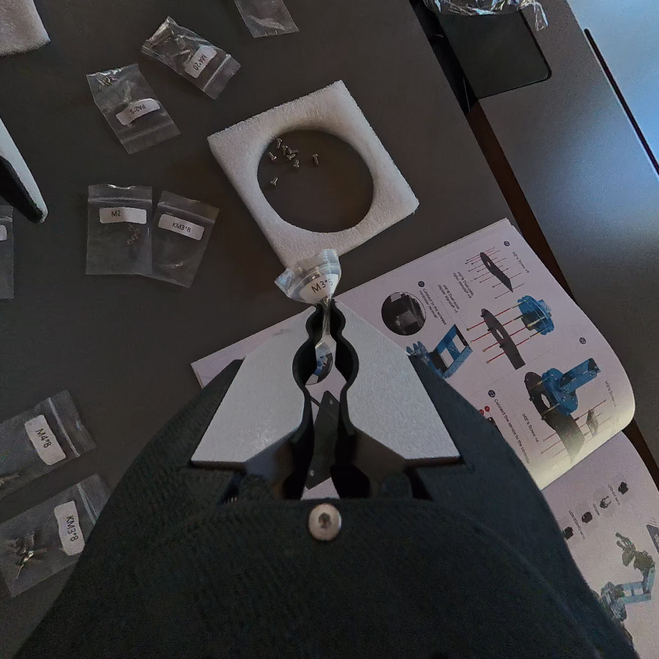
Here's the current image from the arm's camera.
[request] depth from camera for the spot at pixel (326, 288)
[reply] Around 13.1 centimetres.
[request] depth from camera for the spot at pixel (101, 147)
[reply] Around 19.5 centimetres.
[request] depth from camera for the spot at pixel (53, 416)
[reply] Around 17.0 centimetres.
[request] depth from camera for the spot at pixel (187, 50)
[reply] Around 21.2 centimetres.
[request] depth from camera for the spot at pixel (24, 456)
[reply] Around 16.5 centimetres.
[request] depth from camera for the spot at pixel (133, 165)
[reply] Around 19.7 centimetres.
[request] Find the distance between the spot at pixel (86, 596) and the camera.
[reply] Around 4.5 centimetres.
